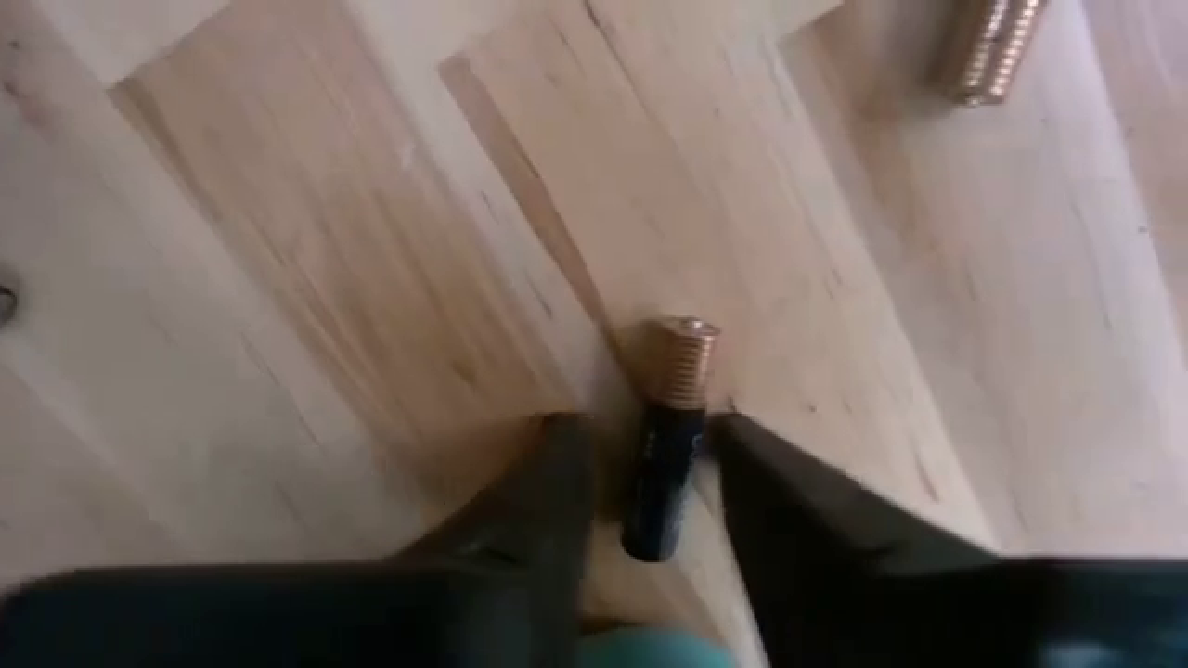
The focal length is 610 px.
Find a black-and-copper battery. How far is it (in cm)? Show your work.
Location: (674, 416)
Edge pixels: (649, 561), (692, 318)
Size in pixels = √((692 - 649)² + (561 - 318)²) = 247 px
Actual size ≈ 4.2 cm
Depth = focal length · actual size / size in pixels = 610 · 4.2 / 247 = 10.4 cm
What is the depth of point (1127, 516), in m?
0.116
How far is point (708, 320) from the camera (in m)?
0.096
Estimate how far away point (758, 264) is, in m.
0.093
